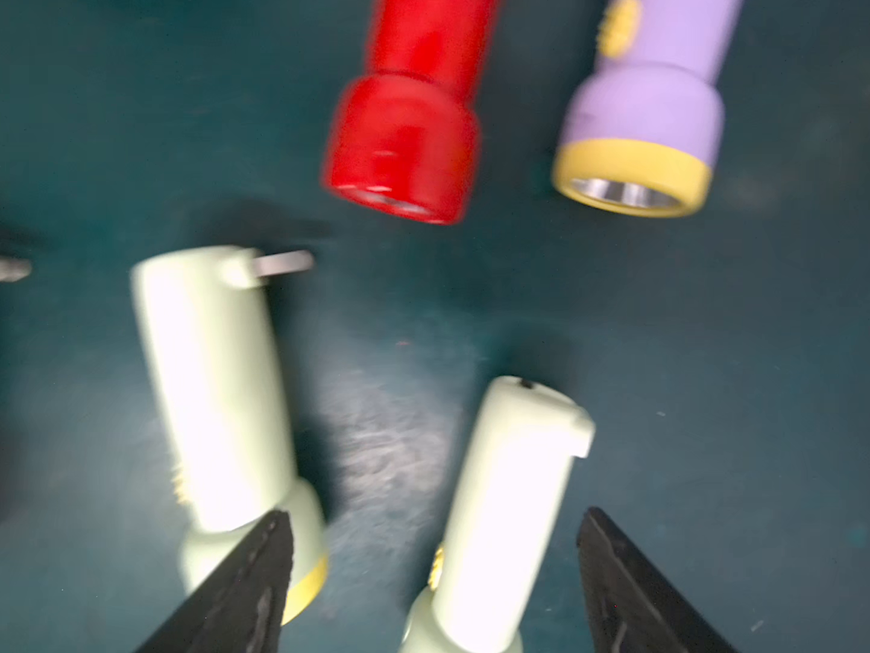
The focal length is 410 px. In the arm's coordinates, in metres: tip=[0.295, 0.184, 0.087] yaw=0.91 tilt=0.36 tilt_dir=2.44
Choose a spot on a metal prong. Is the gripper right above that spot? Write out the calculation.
Metal prong: pixel (288, 262)
Going straight down, the gripper lands at: (426, 412)
Error right in the picture ≈ -0.052 m
Error up in the picture ≈ 0.059 m
Picture right, in the arm's axes = (cos(yaw), sin(yaw)) = (cos(0.91), sin(0.91)) = (0.614, 0.790)
Picture up, in the arm's axes = (-sin(yaw), cos(yaw)) = (-0.790, 0.614)
Move = error right * picture right + error up * picture up = -0.052 * (0.614, 0.790) + 0.059 * (-0.790, 0.614) = (-0.079, -0.005) m
New position = tip + move = (0.295, 0.184) + (-0.079, -0.005) = (0.216, 0.179) m
Distance to move = sqrt((-0.079)^2 + (-0.005)^2) = 0.079 m
Lined up (within 0.02 m)? 0.079 >= 0.02, so no
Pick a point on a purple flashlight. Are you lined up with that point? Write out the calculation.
Purple flashlight: pixel (646, 111)
Going straight down, the gripper lands at: (426, 412)
Error right in the picture ≈ 0.063 m
Error up in the picture ≈ 0.101 m
Picture right, in the arm's axes = (cos(yaw), sin(yaw)) = (cos(0.91), sin(0.91)) = (0.614, 0.790)
Picture up, in the arm's axes = (-sin(yaw), cos(yaw)) = (-0.790, 0.614)
Move = error right * picture right + error up * picture up = 0.063 * (0.614, 0.790) + 0.101 * (-0.790, 0.614) = (-0.041, 0.112) m
New position = tip + move = (0.295, 0.184) + (-0.041, 0.112) = (0.254, 0.296) m
Distance to move = sqrt((-0.041)^2 + 0.112^2) = 0.119 m
Lined up (within 0.02 m)? 0.119 >= 0.02, so no
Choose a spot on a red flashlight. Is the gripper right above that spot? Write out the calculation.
Red flashlight: pixel (404, 136)
Going straight down, the gripper lands at: (426, 412)
Error right in the picture ≈ -0.008 m
Error up in the picture ≈ 0.093 m
Picture right, in the arm's axes = (cos(yaw), sin(yaw)) = (cos(0.91), sin(0.91)) = (0.614, 0.790)
Picture up, in the arm's axes = (-sin(yaw), cos(yaw)) = (-0.790, 0.614)
Move = error right * picture right + error up * picture up = -0.008 * (0.614, 0.790) + 0.093 * (-0.790, 0.614) = (-0.078, 0.051) m
New position = tip + move = (0.295, 0.184) + (-0.078, 0.051) = (0.217, 0.235) m
Distance to move = sqrt((-0.078)^2 + 0.051^2) = 0.093 m
Lined up (within 0.02 m)? 0.093 >= 0.02, so no
